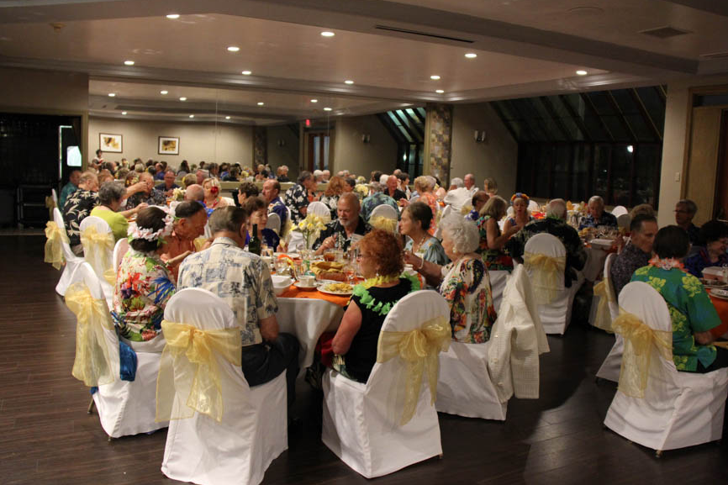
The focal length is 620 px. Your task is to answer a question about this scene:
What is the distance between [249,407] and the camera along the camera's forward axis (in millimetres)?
2966

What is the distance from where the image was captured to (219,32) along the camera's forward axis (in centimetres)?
770

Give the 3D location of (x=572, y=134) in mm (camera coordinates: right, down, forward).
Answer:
(4810, -2488, 14321)

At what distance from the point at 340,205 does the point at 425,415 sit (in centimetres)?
215

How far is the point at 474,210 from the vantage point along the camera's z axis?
723 cm

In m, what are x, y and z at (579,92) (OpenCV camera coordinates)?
(3.96, -2.76, 11.37)

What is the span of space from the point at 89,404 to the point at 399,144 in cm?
1403

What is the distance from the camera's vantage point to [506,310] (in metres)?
3.73

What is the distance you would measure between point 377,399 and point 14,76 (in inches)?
411

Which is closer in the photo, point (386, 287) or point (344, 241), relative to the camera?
point (386, 287)

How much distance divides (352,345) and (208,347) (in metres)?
0.73

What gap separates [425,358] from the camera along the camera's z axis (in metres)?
3.08

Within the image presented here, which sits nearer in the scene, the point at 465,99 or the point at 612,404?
the point at 612,404

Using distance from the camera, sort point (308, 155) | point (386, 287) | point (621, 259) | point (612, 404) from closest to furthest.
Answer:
point (386, 287), point (612, 404), point (621, 259), point (308, 155)

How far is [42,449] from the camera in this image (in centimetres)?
326

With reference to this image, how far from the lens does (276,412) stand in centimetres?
316

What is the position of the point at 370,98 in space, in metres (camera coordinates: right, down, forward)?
(0.14, -3.21, 13.85)

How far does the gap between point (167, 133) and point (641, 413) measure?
1142 centimetres

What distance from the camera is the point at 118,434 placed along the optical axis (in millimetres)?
3375

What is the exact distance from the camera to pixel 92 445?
130 inches

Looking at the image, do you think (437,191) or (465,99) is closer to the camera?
(437,191)

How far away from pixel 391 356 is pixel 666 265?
1688 millimetres

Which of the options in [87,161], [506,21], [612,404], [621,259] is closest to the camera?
[612,404]
